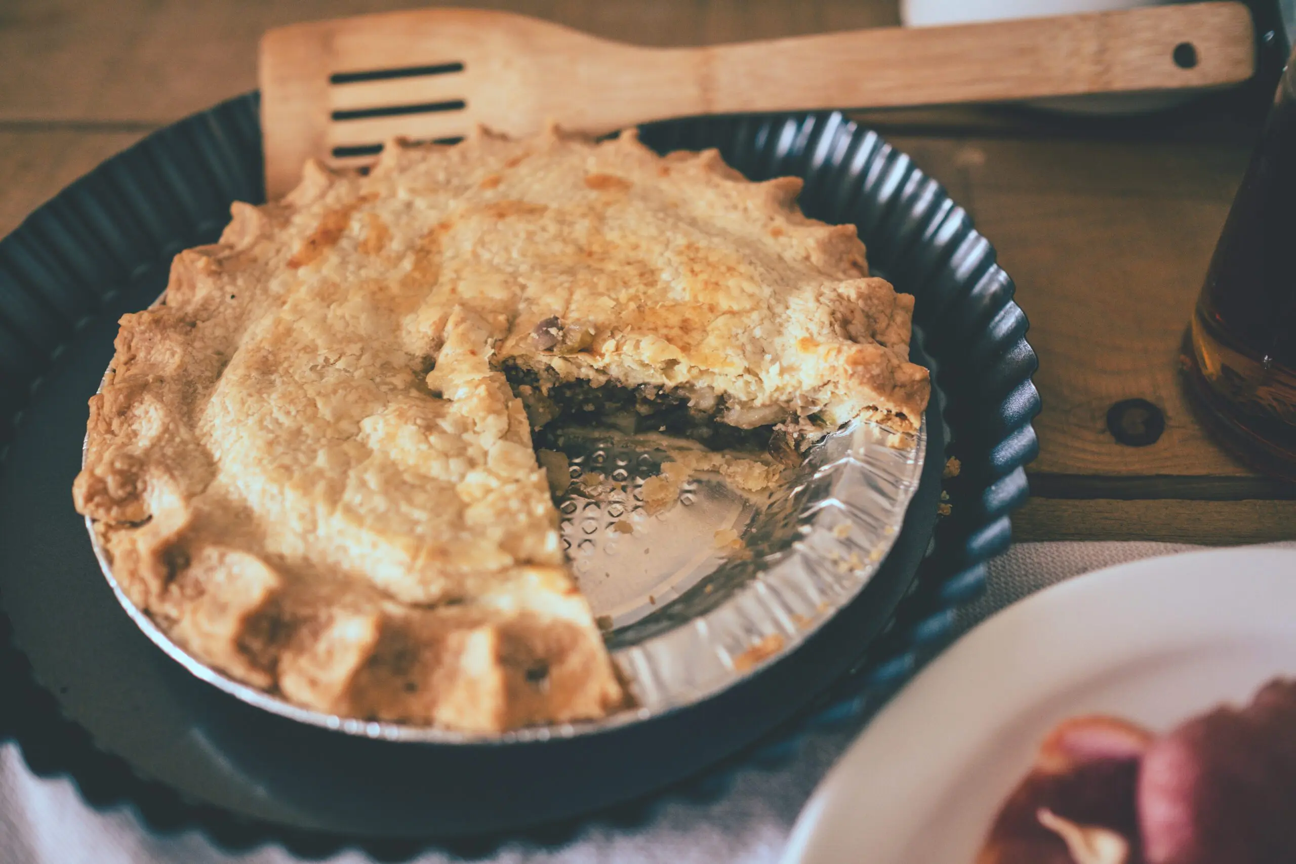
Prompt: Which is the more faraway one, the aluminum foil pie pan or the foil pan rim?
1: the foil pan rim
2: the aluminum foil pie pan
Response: 2: the aluminum foil pie pan

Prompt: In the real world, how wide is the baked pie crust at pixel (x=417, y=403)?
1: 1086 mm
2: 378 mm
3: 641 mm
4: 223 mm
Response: 4: 223 mm

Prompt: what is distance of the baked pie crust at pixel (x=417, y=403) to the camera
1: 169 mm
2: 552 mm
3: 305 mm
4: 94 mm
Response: 3: 305 mm

